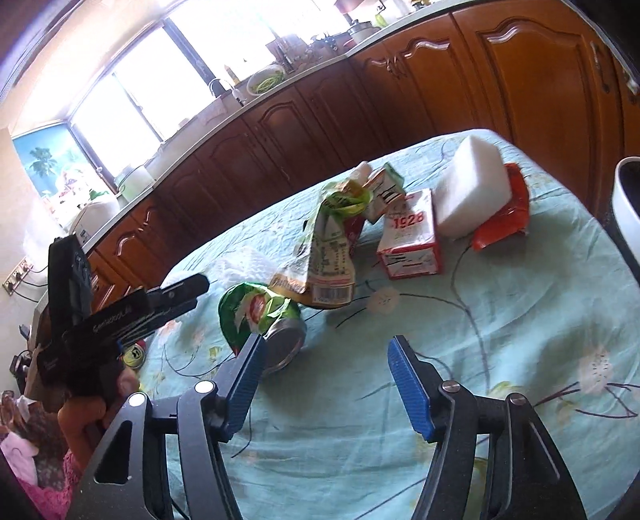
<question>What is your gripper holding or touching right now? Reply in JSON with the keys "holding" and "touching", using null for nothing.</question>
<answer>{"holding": null, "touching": null}</answer>
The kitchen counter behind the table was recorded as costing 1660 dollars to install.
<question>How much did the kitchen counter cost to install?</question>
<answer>1660 dollars</answer>
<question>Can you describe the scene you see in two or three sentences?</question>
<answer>I'm looking across a table covered with a light blue-green floral cloth, with a crumpled can, small boxes, wrappers and a white block gathered on it. Behind it are brown wooden kitchen cabinets under a counter and bright windows. On the left, a person's hand is holding a black device.</answer>
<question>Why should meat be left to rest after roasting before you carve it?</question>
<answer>Resting lets the juices settle back into the meat, so less runs out when it is cut.</answer>
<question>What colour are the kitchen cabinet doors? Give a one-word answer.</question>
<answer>Brown</answer>
<question>How far away from the viewer does the surface at (466, 320) sit, in inches?</question>
<answer>5.5 in</answer>
<question>So how far away from us is the carton at (411, 240) in this picture, in inches?</question>
<answer>6.8 in</answer>
